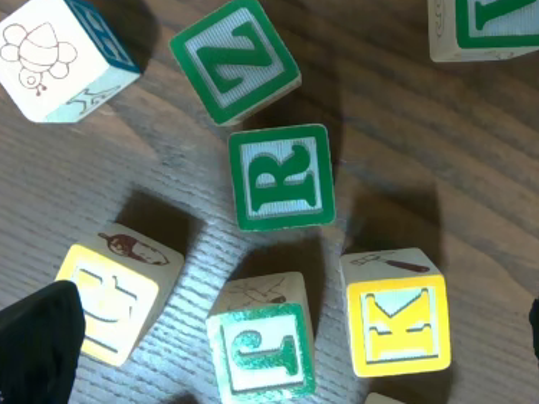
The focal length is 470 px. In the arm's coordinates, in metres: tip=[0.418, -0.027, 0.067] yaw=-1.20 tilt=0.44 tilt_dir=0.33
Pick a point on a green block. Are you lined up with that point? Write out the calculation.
Green block: at (279, 157)
Where the gripper would land: (297, 234)
Offset right in the picture ~ -0.006 m
Offset up in the picture ~ 0.029 m
Picture right, in the arm's axes = (cos(yaw), sin(yaw)) = (cos(-1.20), sin(-1.20)) = (0.362, -0.932)
Picture up, in the arm's axes = (-sin(yaw), cos(yaw)) = (0.932, 0.362)
Move = offset right * picture right + offset up * picture up = -0.006 * (0.362, -0.932) + 0.029 * (0.932, 0.362) = (0.025, 0.016) m
Target = tip + move = (0.418, -0.027) + (0.025, 0.016) = (0.443, -0.011) m
Distance to move = sqrt(0.025**2 + 0.016**2) = 0.030 m
Lined up (within 0.02 m)? 0.030 >= 0.02, so no
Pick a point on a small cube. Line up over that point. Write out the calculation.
Small cube: at (391, 279)
Where the gripper would land: (297, 234)
Offset right in the picture ~ 0.028 m
Offset up in the picture ~ -0.007 m
Picture right, in the arm's axes = (cos(yaw), sin(yaw)) = (cos(-1.20), sin(-1.20)) = (0.362, -0.932)
Picture up, in the arm's axes = (-sin(yaw), cos(yaw)) = (0.932, 0.362)
Move = offset right * picture right + offset up * picture up = 0.028 * (0.362, -0.932) + (-0.007) * (0.932, 0.362) = (0.004, -0.029) m
Target = tip + move = (0.418, -0.027) + (0.004, -0.029) = (0.422, -0.056) m
Distance to move = sqrt(0.004**2 + (-0.029)**2) = 0.029 m
Lined up to begin with (within 0.02 m)? 0.029 >= 0.02, so no
